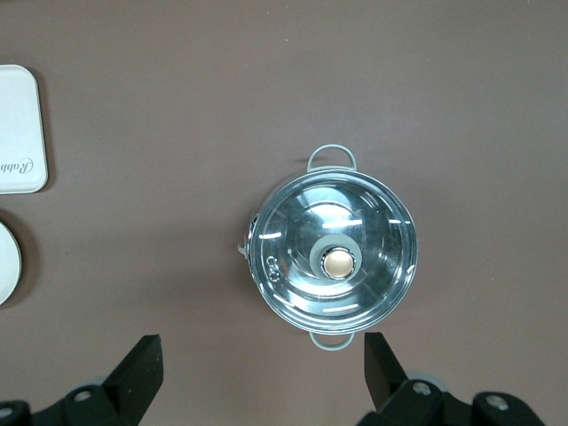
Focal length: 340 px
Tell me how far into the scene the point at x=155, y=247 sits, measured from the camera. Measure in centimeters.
approx. 62.5 cm
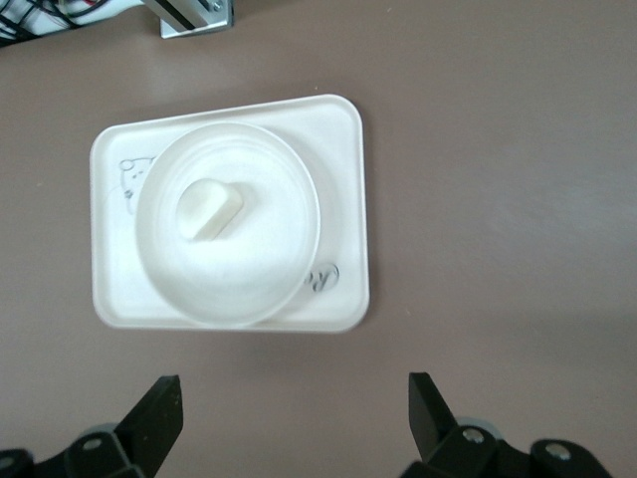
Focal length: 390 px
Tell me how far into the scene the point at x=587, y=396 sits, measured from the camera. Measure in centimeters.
approx. 30.9 cm
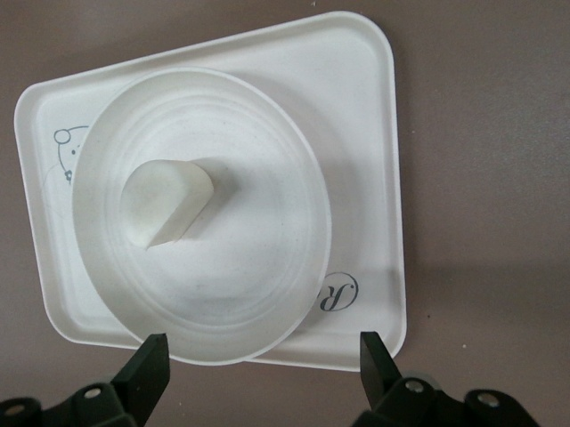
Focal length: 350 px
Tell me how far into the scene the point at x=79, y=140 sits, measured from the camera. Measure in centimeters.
approx. 28.2 cm
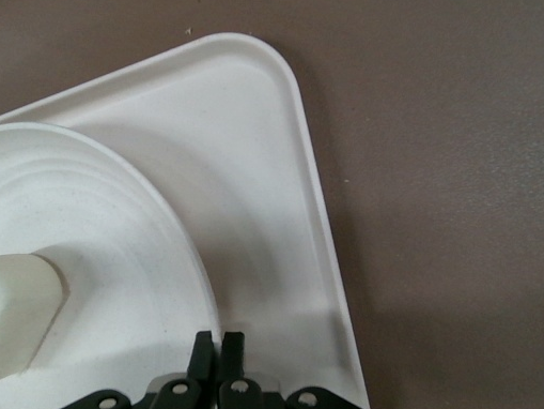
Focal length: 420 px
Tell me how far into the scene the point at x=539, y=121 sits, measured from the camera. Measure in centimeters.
approx. 14.9 cm
